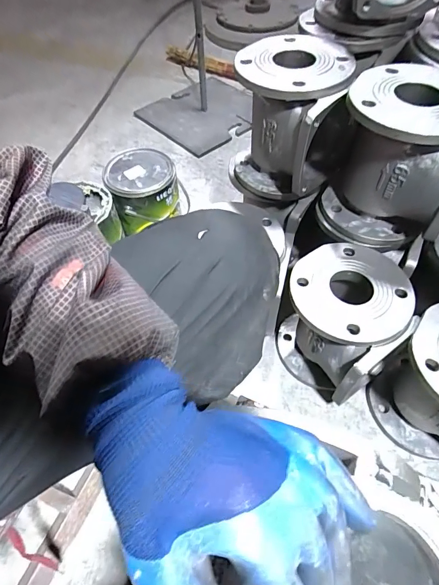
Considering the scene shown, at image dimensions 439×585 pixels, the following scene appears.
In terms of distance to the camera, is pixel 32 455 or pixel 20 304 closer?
pixel 20 304

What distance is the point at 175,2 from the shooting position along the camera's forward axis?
134.6 centimetres

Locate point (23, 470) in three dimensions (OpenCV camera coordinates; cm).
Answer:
(-16.3, 14.9, 30.5)

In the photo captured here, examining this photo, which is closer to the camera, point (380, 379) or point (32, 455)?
point (32, 455)

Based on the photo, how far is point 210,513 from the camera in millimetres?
157

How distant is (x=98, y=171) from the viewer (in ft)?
3.391

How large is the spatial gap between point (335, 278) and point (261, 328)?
0.319m

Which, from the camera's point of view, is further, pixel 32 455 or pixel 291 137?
pixel 291 137

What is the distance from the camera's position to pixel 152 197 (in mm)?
762

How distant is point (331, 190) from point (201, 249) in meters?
0.421

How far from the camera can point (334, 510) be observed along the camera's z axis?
0.187 meters

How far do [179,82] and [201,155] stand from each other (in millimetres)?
410

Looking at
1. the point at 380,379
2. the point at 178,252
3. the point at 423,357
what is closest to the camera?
the point at 178,252

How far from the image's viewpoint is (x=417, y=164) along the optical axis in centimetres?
47.9

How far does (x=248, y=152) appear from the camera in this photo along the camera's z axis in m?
0.701

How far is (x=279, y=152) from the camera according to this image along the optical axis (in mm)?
585

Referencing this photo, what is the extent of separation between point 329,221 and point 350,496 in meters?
0.478

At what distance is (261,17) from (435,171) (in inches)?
50.87

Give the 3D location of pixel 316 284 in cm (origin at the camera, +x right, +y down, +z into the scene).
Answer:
(14.8, -1.2, 55.5)

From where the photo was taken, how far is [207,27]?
1.425m

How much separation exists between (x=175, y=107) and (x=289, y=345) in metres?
0.902

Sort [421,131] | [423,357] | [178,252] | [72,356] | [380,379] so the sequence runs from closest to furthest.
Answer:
[72,356] < [178,252] < [421,131] < [423,357] < [380,379]

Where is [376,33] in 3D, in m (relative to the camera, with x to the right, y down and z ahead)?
(0.235, -0.387, 0.546)
